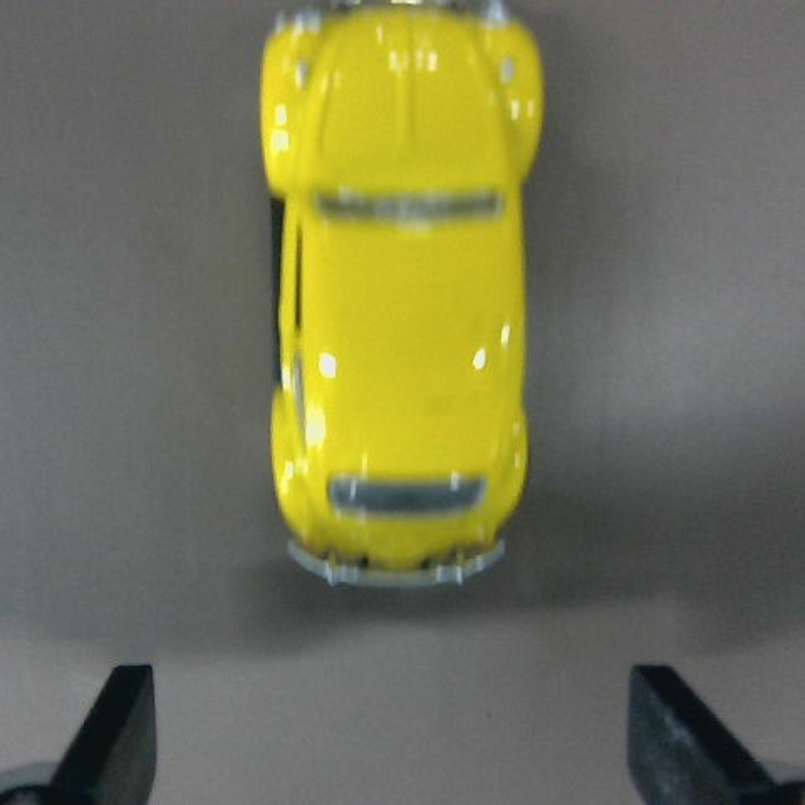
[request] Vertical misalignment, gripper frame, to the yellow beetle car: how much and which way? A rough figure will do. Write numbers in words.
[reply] up by eight centimetres
